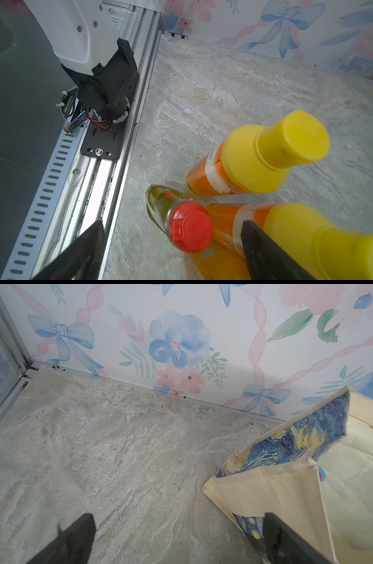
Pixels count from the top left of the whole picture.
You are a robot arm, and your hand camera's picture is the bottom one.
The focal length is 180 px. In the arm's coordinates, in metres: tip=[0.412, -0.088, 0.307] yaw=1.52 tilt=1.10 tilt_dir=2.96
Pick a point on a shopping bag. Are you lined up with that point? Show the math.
Shopping bag: pixel (272, 485)
Where the gripper would land if lowered vertically: (138, 543)
Error right in the picture ≈ 0.147 m
Error up in the picture ≈ 0.052 m
Picture right, in the arm's axes = (cos(yaw), sin(yaw)) = (cos(1.52), sin(1.52)) = (0.051, 0.999)
Picture up, in the arm's axes = (-sin(yaw), cos(yaw)) = (-0.999, 0.051)
Move = error right · picture right + error up · picture up = 0.147 · (0.051, 0.999) + 0.052 · (-0.999, 0.051) = (-0.044, 0.150) m
New position = tip + move = (0.412, -0.088) + (-0.044, 0.150) = (0.368, 0.062) m
Distance to move = √((-0.044)² + 0.150²) = 0.156 m
Lined up (within 0.02 m)? 0.156 ≥ 0.02, so no
